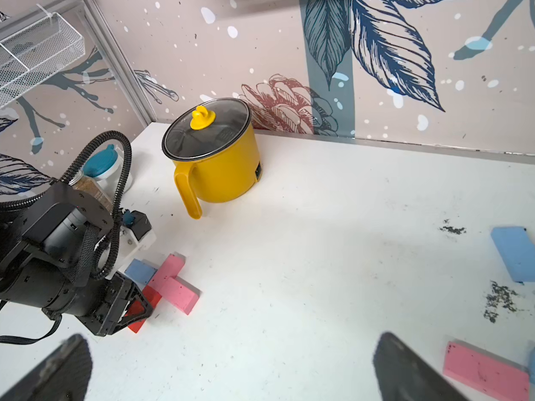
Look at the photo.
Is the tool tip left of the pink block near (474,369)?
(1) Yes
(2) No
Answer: (1)
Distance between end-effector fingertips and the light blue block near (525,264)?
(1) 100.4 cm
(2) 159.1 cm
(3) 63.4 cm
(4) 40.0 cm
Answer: (4)
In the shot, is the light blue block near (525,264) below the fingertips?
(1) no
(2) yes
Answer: (1)
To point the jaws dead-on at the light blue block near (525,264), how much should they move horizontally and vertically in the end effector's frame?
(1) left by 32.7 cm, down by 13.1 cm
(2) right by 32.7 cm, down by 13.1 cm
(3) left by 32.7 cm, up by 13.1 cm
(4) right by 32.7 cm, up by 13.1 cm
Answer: (2)
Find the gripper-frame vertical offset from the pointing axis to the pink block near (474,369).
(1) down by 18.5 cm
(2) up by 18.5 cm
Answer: (1)
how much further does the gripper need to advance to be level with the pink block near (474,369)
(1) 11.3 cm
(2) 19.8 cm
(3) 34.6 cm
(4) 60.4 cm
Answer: (1)
